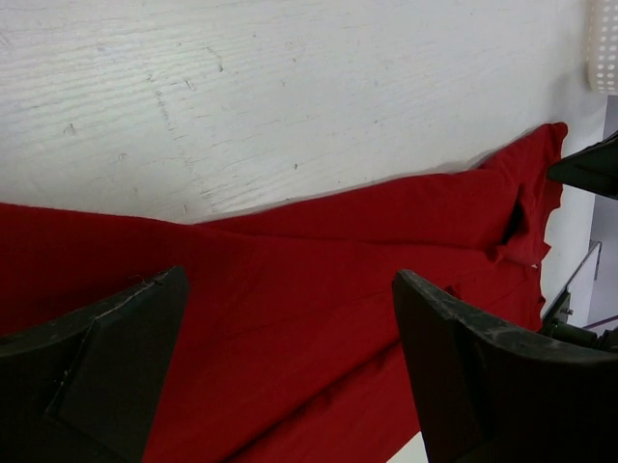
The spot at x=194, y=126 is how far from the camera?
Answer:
~6.5 in
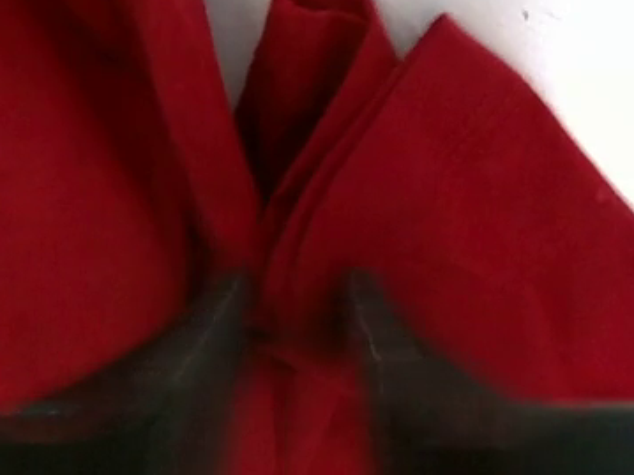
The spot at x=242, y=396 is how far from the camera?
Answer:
~6.0 in
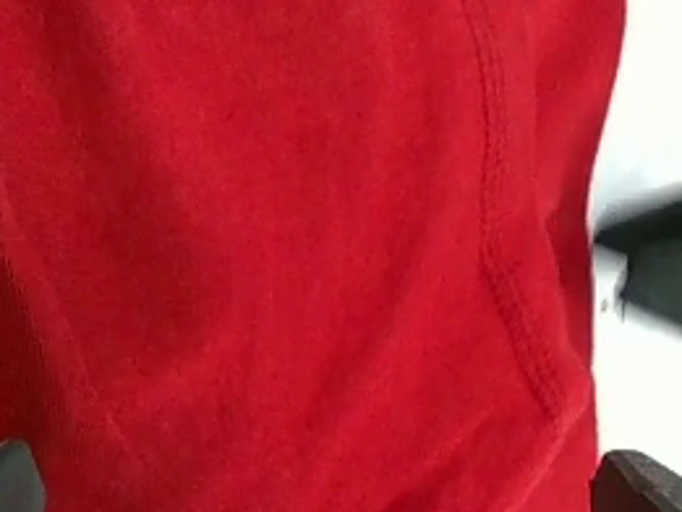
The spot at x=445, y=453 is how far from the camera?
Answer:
~8.7 in
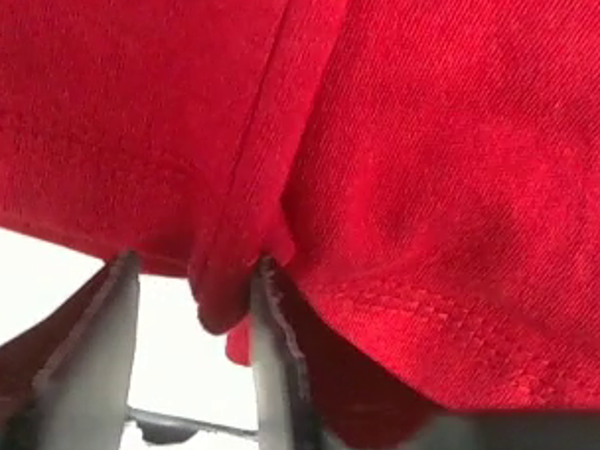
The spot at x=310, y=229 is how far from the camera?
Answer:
~5.5 in
